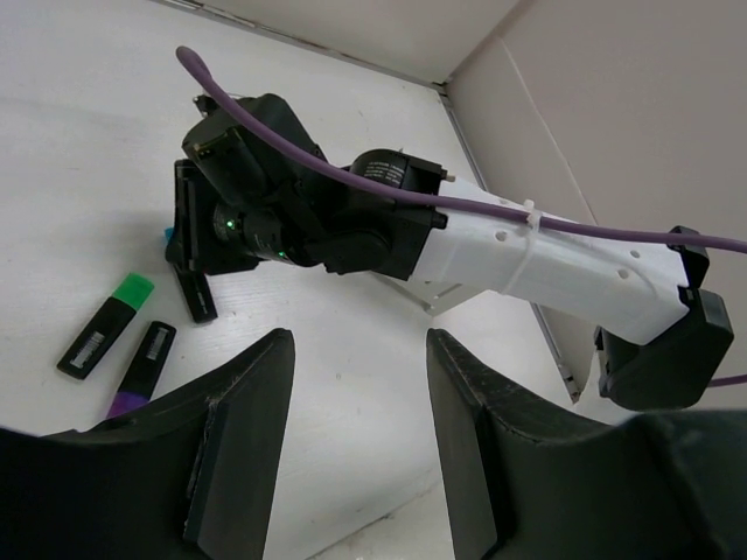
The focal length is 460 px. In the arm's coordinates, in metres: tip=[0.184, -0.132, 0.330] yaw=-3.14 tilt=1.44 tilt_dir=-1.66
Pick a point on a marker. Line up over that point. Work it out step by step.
Marker: at (144, 372)
Spot straight below the gripper: (143, 465)
Error right in the picture: about -0.019 m
Error up in the picture: about 0.073 m
Picture right, in the arm's axes = (cos(yaw), sin(yaw)) = (cos(-3.14), sin(-3.14)) = (-1.000, -0.002)
Picture up, in the arm's axes = (-sin(yaw), cos(yaw)) = (0.002, -1.000)
Move = error right * picture right + error up * picture up = -0.019 * (-1.000, -0.002) + 0.073 * (0.002, -1.000) = (0.019, -0.073) m
New position = tip + move = (0.184, -0.132) + (0.019, -0.073) = (0.203, -0.205) m
Length of the move = sqrt(0.019^2 + (-0.073)^2) = 0.075 m
Lined up before moving (within 0.02 m)? 0.075 >= 0.02, so no
